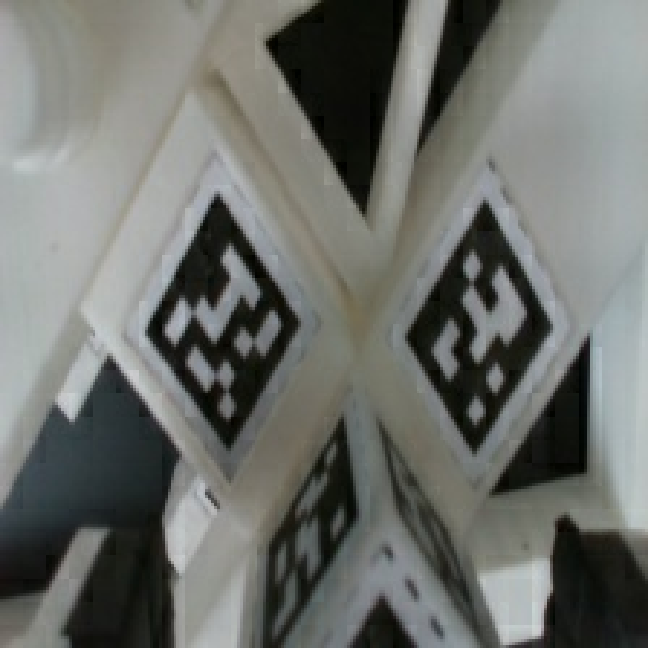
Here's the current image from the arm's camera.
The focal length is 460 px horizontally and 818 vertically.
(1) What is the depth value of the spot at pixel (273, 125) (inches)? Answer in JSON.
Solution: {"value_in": 3.5}
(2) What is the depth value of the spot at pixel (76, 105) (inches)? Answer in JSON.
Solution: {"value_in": 3.0}
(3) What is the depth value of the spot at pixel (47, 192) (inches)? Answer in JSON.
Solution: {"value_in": 3.1}
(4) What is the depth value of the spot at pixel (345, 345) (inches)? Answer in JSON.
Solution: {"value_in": 3.4}
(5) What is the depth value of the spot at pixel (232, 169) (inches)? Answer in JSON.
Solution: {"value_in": 3.2}
